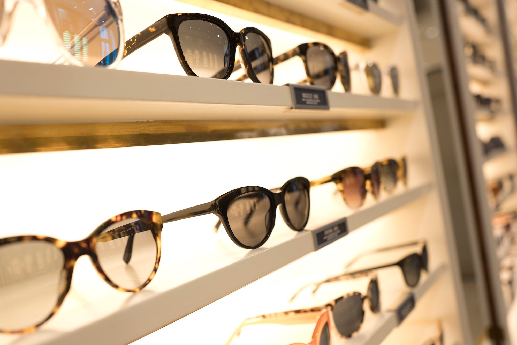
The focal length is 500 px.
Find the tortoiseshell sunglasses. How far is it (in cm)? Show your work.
Pixel: (211, 46)
Endpoints: (138, 32), (272, 60)
Size in pixels = √((272 - 138)² + (60 - 32)²) = 137 px
Actual size ≈ 10.9 cm
Depth = focal length · actual size / size in pixels = 500 · 10.9 / 137 = 39.8 cm
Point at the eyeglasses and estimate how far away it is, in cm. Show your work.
Pixel: (335, 309)
Endpoints: (228, 339), (379, 303)
Size in pixels = √((379 - 228)² + (339 - 303)²) = 155 px
Actual size ≈ 16.3 cm
Depth = focal length · actual size / size in pixels = 500 · 16.3 / 155 = 52.6 cm
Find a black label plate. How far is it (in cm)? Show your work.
Pixel: (308, 97)
Endpoints: (291, 93), (327, 101)
Size in pixels = √((327 - 291)² + (101 - 93)²) = 37 px
Actual size ≈ 3.5 cm
Depth = focal length · actual size / size in pixels = 500 · 3.5 / 37 = 47.3 cm
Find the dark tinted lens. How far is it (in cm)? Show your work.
Pixel: (204, 48)
Endpoints: (187, 20), (222, 76)
Size in pixels = √((222 - 187)² + (76 - 20)²) = 66 px
Actual size ≈ 5.3 cm
Depth = focal length · actual size / size in pixels = 500 · 5.3 / 66 = 40.2 cm
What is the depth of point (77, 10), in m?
0.33
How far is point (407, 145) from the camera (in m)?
0.72
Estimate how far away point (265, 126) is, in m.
0.55
